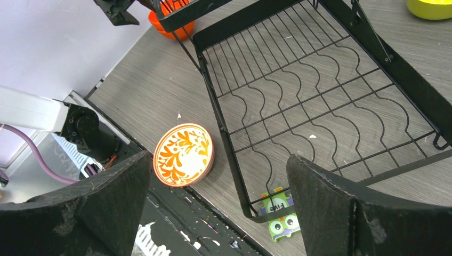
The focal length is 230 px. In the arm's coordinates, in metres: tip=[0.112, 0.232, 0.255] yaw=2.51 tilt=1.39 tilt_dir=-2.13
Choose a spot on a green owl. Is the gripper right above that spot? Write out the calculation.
Green owl: pixel (283, 226)
Spot straight below the gripper: (276, 212)
Offset right in the image ≈ 0.007 m
Offset up in the image ≈ -0.018 m
Image right, in the arm's axes = (cos(yaw), sin(yaw)) = (cos(2.51), sin(2.51)) = (-0.807, 0.590)
Image up, in the arm's axes = (-sin(yaw), cos(yaw)) = (-0.590, -0.807)
Move = offset right × image right + offset up × image up = 0.007 × (-0.807, 0.590) + (-0.018) × (-0.590, -0.807) = (0.005, 0.019) m
Goal = tip + move = (0.112, 0.232) + (0.005, 0.019) = (0.117, 0.251) m
Distance to move = √(0.005² + 0.019²) = 0.01965 m
Lined up (within 0.02 m)? 0.01965 < 0.02, so yes
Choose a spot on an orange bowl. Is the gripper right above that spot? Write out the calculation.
Orange bowl: pixel (184, 154)
Spot straight below the gripper: (276, 212)
Offset right in the image ≈ -0.164 m
Offset up in the image ≈ 0.117 m
Image right, in the arm's axes = (cos(yaw), sin(yaw)) = (cos(2.51), sin(2.51)) = (-0.807, 0.590)
Image up, in the arm's axes = (-sin(yaw), cos(yaw)) = (-0.590, -0.807)
Move = offset right × image right + offset up × image up = -0.164 × (-0.807, 0.590) + 0.117 × (-0.590, -0.807) = (0.063, -0.191) m
Goal = tip + move = (0.112, 0.232) + (0.063, -0.191) = (0.175, 0.041) m
Distance to move = √(0.063² + (-0.191)²) = 0.201 m
Lined up (within 0.02 m)? 0.201 ≥ 0.02, so no
